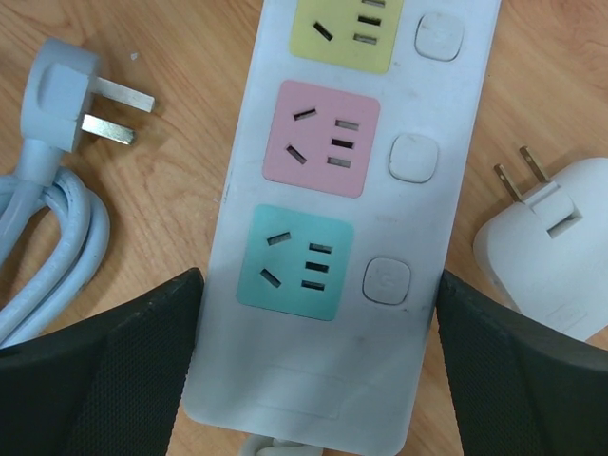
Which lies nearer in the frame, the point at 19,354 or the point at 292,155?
the point at 19,354

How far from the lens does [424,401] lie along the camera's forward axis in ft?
0.543

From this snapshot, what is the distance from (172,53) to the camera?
0.546 ft

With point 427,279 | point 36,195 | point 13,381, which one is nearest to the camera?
point 13,381

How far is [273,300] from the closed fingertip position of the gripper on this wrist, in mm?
25

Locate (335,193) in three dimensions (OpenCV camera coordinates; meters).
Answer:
(0.010, -0.011, 0.127)

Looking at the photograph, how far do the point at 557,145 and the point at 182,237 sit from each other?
0.157 metres

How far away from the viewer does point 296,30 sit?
0.127 metres

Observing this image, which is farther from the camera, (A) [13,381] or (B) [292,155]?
(B) [292,155]

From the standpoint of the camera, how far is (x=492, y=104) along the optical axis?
0.160 meters

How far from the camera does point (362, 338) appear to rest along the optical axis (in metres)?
0.127

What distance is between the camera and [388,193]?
0.126m

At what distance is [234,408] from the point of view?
0.131 meters

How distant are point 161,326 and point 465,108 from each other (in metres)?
0.111

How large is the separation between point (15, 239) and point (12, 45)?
3.15 inches

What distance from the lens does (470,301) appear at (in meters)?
0.107

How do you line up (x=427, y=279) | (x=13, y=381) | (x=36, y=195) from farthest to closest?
(x=36, y=195)
(x=427, y=279)
(x=13, y=381)

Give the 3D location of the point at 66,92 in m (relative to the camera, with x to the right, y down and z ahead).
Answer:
(-0.076, -0.044, 0.137)

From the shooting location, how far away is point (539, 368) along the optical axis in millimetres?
70

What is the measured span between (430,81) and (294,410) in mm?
112

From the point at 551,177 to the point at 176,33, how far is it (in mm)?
160

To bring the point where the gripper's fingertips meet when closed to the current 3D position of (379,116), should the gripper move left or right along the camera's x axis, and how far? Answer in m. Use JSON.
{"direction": "right", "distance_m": 0.018}

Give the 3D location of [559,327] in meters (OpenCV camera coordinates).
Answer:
(0.096, 0.037, 0.146)

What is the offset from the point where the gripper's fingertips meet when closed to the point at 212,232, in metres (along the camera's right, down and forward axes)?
(-0.042, -0.017, 0.019)

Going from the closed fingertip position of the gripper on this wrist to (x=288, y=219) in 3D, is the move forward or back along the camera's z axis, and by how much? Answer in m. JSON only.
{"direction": "back", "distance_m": 0.020}

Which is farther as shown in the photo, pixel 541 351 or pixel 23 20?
pixel 23 20

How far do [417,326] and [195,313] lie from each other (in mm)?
74
